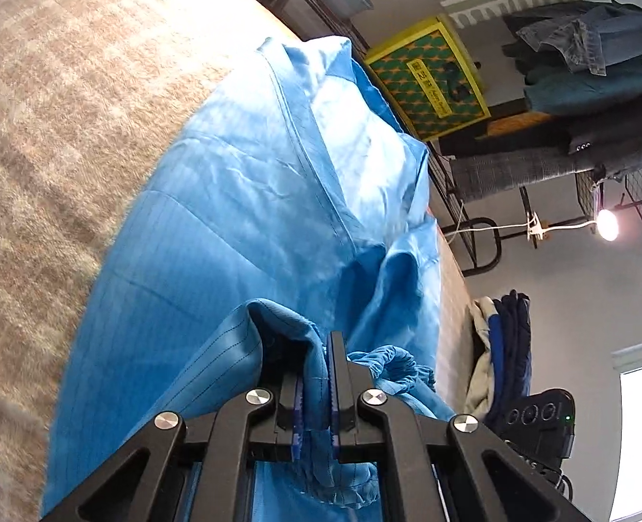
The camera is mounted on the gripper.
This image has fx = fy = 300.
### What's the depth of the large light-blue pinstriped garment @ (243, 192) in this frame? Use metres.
Around 0.172 metres.

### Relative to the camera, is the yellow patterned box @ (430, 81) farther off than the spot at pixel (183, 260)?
Yes.

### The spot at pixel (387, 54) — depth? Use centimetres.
Around 69.2 centimetres.

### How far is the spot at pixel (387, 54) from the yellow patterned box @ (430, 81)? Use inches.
Around 5.9 inches.

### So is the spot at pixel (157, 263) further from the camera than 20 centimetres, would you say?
No.

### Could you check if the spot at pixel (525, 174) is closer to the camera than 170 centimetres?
Yes.

